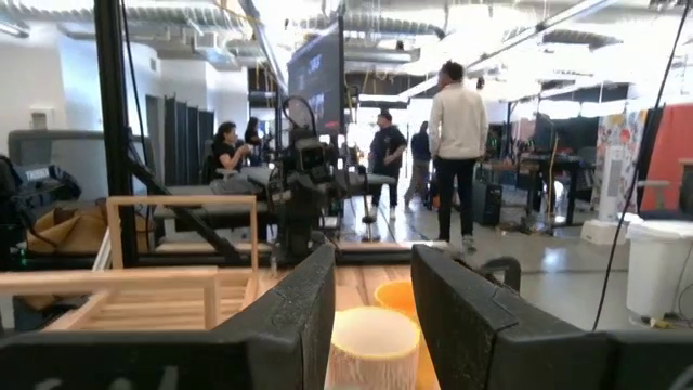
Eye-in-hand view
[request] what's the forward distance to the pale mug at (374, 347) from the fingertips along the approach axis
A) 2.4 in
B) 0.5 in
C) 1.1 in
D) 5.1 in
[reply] D)
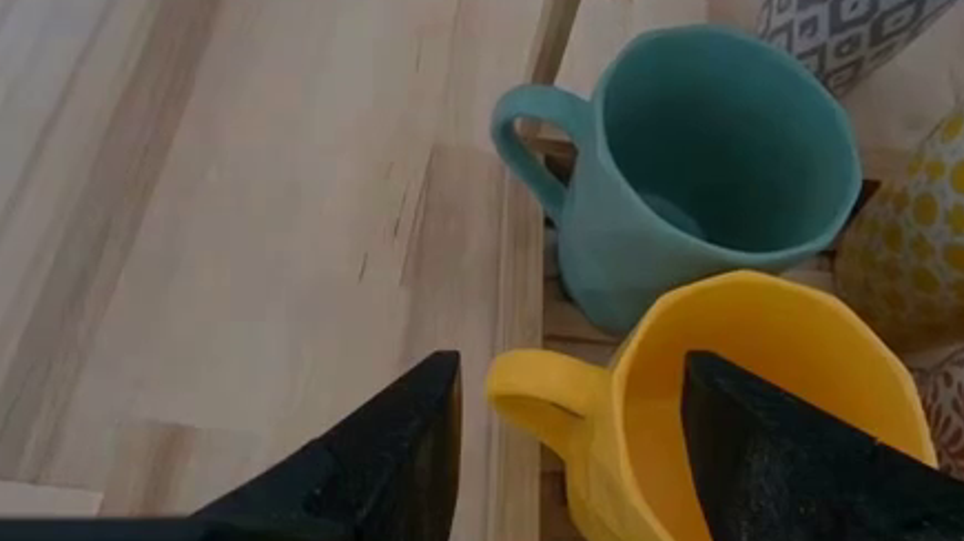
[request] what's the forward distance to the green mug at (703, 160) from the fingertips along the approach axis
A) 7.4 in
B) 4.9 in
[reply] A)
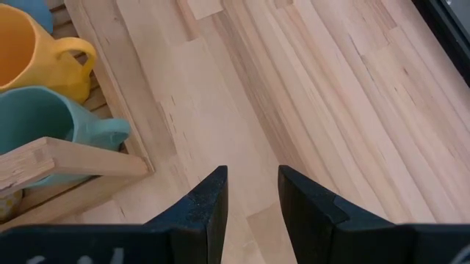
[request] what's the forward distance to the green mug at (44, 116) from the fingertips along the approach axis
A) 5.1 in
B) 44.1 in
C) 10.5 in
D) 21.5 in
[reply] A)
